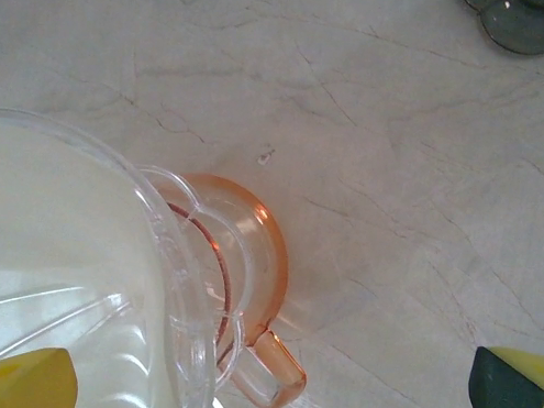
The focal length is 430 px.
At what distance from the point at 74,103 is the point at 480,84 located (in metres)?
0.239

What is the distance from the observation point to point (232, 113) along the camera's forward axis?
25.3 centimetres

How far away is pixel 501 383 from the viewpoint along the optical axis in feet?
0.270

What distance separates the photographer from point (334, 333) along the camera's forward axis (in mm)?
243

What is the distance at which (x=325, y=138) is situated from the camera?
9.65 inches

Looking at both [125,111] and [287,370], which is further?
[125,111]

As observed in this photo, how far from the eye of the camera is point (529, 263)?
0.229 meters

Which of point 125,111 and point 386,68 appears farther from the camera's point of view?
point 125,111

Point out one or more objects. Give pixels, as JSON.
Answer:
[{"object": "filter", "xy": [31, 228]}]

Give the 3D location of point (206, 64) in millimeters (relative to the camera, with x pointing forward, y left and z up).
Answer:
(255, 39, 83)

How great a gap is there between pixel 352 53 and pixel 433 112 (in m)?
0.056

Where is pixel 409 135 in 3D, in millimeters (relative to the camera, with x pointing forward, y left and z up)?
(239, -76, 38)

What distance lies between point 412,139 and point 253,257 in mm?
111

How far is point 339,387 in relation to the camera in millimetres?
242

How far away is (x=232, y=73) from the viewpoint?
253 millimetres

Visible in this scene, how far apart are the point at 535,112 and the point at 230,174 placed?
0.169m

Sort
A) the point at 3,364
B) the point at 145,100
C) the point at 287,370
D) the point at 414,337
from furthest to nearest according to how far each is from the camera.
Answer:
1. the point at 145,100
2. the point at 414,337
3. the point at 287,370
4. the point at 3,364

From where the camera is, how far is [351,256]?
242 millimetres
